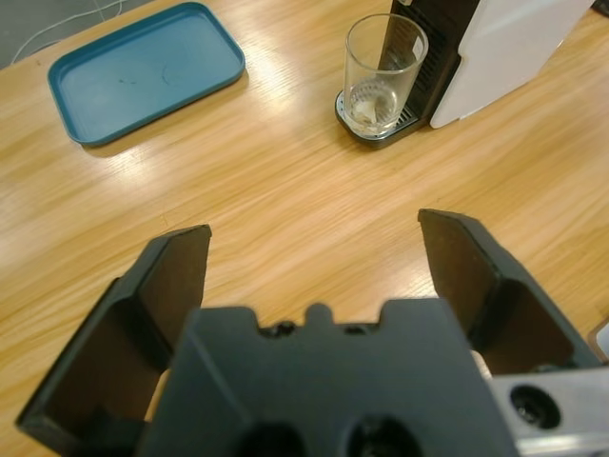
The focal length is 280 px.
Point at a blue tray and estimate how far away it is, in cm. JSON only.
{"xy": [176, 56], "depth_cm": 38.2}
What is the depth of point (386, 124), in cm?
30.6
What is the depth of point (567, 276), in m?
0.294
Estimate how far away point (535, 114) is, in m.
0.357
